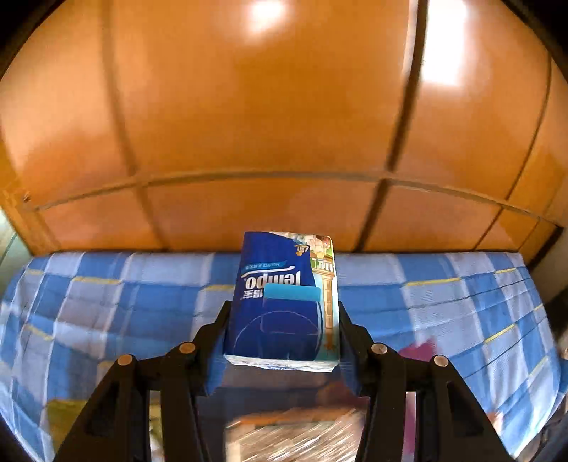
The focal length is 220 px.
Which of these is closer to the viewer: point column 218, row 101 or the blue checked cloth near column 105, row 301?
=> Point column 218, row 101.
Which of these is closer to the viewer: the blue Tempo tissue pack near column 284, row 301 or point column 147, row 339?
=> The blue Tempo tissue pack near column 284, row 301.
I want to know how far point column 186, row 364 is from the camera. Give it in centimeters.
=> 6.6 centimeters.
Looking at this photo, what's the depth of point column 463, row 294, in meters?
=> 0.340 meters.
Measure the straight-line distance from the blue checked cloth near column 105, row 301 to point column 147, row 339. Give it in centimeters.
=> 13.0 centimeters.
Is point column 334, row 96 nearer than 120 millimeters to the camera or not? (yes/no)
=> No.
